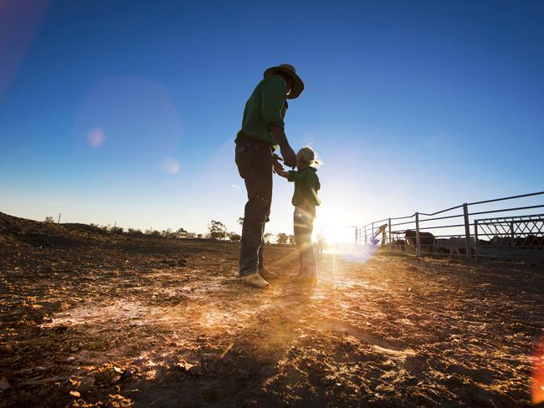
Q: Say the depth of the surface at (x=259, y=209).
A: 224.5 cm.
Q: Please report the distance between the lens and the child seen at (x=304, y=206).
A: 282.3 cm.
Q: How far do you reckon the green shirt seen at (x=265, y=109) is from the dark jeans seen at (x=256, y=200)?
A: 65.2 cm.
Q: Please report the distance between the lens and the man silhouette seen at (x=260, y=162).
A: 223.8 cm.
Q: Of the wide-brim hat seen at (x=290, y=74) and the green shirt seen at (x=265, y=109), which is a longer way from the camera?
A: The wide-brim hat.
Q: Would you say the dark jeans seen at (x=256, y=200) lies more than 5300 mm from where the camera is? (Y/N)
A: N.
